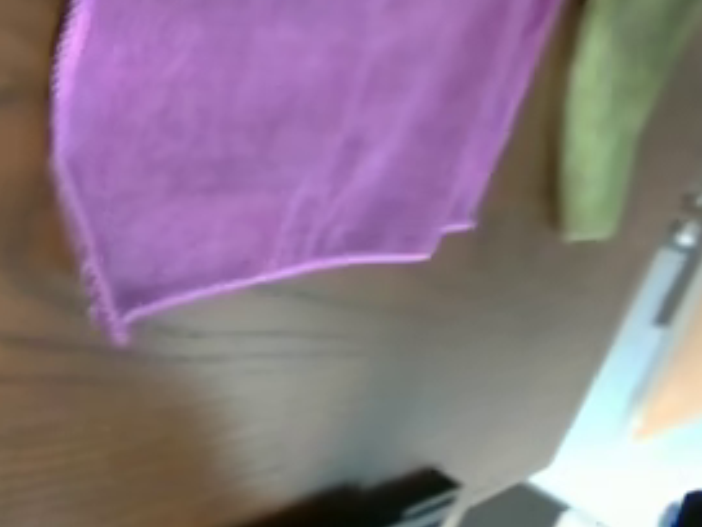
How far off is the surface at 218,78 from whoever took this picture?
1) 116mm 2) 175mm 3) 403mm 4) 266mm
4
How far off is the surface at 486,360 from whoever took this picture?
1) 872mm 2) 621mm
2
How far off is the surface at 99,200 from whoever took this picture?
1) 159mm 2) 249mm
2
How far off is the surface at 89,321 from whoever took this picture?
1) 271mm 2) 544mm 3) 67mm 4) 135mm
1
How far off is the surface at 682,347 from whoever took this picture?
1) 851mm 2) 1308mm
2
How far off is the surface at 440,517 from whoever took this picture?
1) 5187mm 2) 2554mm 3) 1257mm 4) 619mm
4
